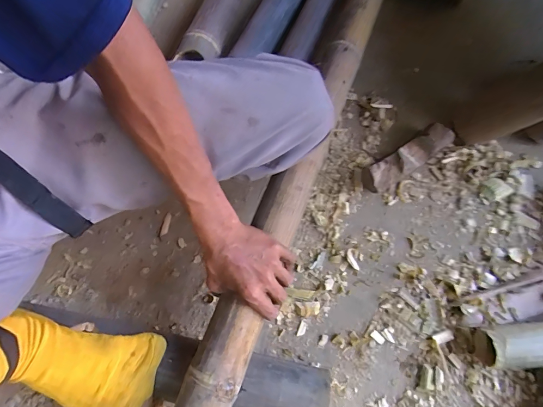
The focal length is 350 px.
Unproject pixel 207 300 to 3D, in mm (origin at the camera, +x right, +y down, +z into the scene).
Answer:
(-95, 145, 521)

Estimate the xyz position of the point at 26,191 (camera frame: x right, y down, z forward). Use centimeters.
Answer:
(-23.7, -1.1, 33.7)

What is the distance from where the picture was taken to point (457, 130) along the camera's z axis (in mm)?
566

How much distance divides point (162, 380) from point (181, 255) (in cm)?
18.5

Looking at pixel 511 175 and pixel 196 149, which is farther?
pixel 511 175

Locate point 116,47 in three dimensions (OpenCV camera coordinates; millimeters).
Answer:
(-115, -116, 257)

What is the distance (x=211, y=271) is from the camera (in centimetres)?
40.4

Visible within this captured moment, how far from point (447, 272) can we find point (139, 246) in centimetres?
47.7

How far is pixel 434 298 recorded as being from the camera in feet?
1.675

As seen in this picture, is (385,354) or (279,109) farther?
(385,354)

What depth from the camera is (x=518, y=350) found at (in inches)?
17.55

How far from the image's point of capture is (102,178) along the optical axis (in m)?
0.367

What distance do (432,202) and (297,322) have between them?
0.949 feet

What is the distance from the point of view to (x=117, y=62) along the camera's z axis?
26.2 cm

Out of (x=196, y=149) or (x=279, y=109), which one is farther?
(x=279, y=109)

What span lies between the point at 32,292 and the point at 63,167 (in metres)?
0.271

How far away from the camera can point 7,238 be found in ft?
1.081

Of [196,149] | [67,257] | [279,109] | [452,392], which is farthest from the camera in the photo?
[67,257]

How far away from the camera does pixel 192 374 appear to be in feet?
1.257

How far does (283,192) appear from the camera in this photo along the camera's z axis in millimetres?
451

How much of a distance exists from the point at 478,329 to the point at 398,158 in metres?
0.272

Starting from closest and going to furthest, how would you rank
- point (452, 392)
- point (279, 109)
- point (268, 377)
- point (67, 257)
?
point (279, 109), point (268, 377), point (452, 392), point (67, 257)

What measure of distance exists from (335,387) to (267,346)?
0.350ft
